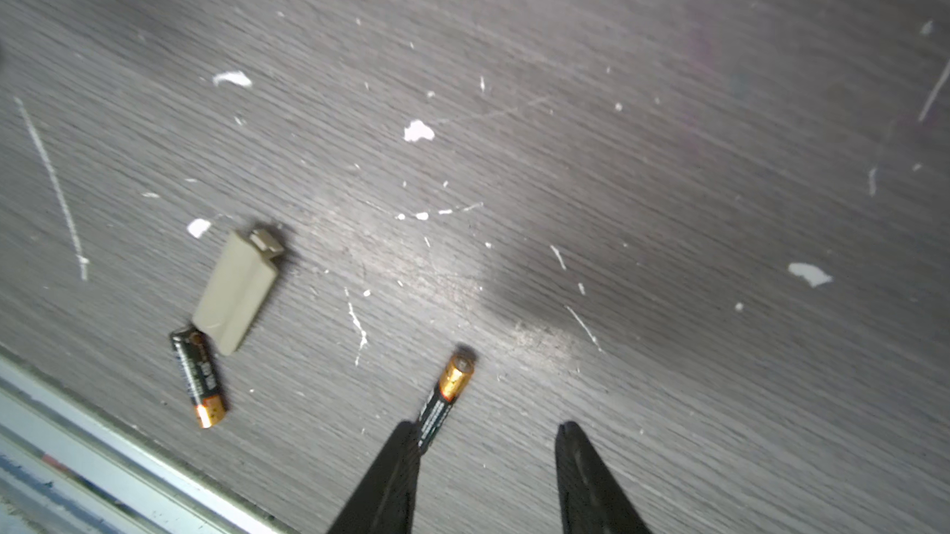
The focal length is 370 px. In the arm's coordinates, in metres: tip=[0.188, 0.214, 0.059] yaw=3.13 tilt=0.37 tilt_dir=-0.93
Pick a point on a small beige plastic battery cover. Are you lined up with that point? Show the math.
Small beige plastic battery cover: at (235, 289)
Going straight down, the gripper lands at: (513, 347)
Offset right in the picture ~ -0.113 m
Offset up in the picture ~ 0.018 m
Picture right, in the arm's axes = (cos(yaw), sin(yaw)) = (cos(3.13), sin(3.13)) = (-1.000, 0.012)
Picture up, in the arm's axes = (-sin(yaw), cos(yaw)) = (-0.012, -1.000)
Move = offset right * picture right + offset up * picture up = -0.113 * (-1.000, 0.012) + 0.018 * (-0.012, -1.000) = (0.113, -0.019) m
New position = tip + move = (0.188, 0.214) + (0.113, -0.019) = (0.301, 0.195) m
Length of the move = sqrt(0.113**2 + (-0.019)**2) = 0.115 m
Lined up (within 0.02 m)? 0.115 >= 0.02, so no
